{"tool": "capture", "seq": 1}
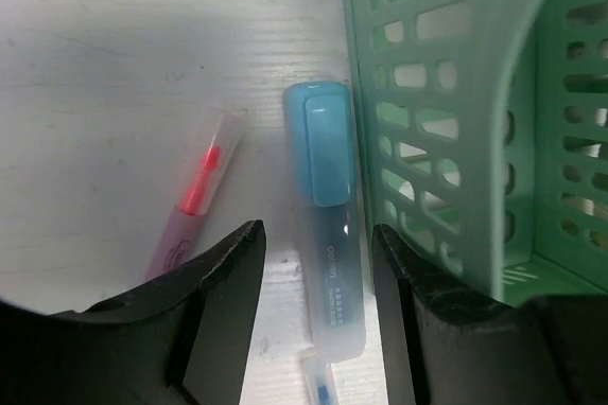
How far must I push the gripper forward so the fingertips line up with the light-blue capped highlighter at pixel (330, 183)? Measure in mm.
18

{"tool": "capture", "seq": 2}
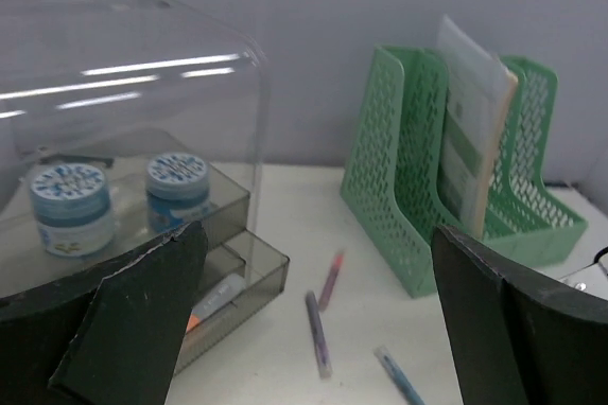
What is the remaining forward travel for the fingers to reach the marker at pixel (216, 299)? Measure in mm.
105

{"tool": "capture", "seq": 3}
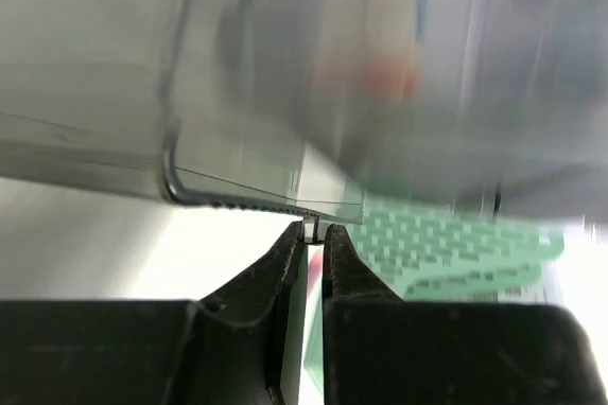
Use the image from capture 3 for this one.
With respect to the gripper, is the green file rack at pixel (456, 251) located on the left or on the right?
right

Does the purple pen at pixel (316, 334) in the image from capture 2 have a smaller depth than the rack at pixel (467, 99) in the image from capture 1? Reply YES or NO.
NO

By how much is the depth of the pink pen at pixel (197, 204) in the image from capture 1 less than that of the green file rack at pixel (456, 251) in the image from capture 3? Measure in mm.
339

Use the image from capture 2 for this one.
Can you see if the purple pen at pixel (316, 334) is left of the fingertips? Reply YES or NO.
YES

